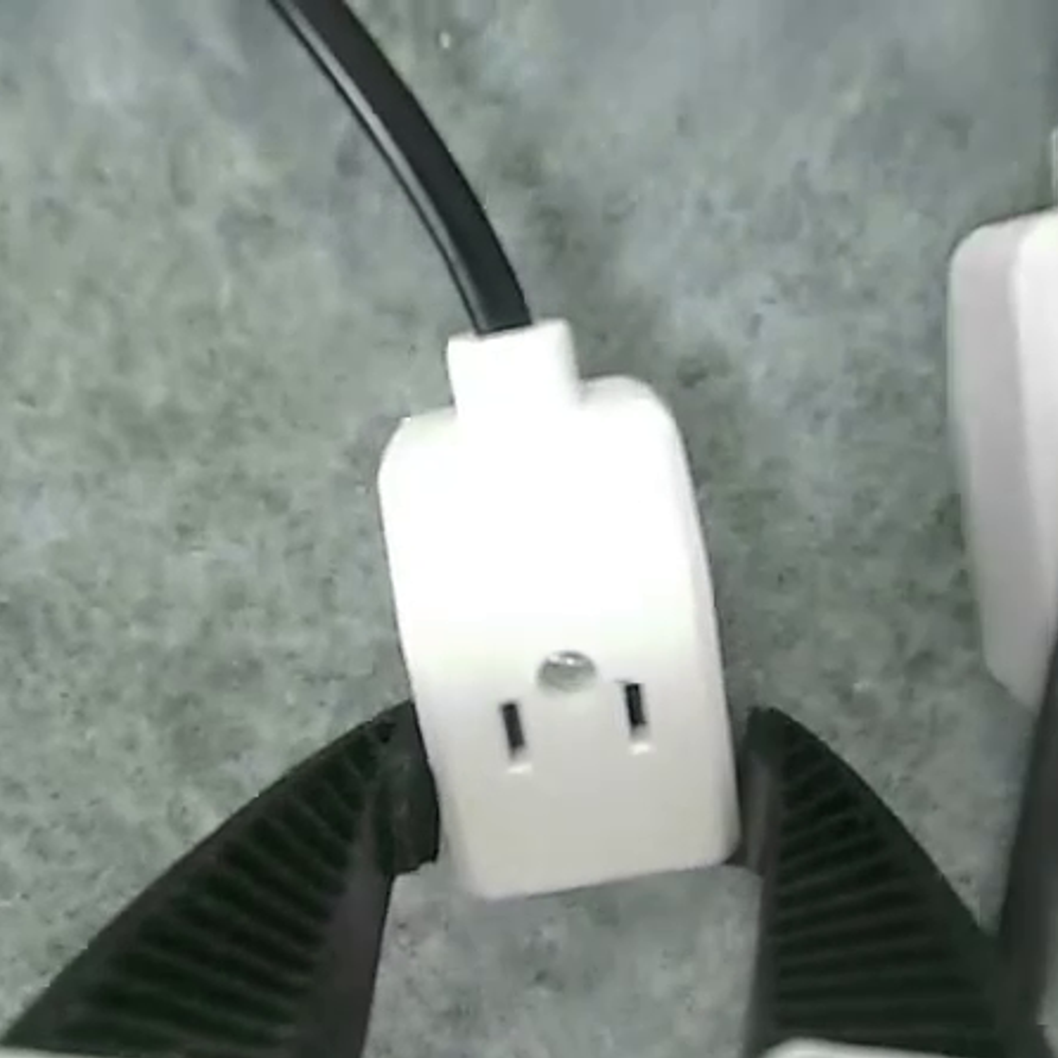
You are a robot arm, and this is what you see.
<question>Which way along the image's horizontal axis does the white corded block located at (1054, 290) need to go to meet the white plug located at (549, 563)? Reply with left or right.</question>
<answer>left</answer>
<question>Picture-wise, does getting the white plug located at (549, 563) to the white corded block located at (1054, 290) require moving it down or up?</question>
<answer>up</answer>
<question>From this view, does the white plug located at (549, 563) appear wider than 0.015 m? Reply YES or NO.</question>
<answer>YES</answer>
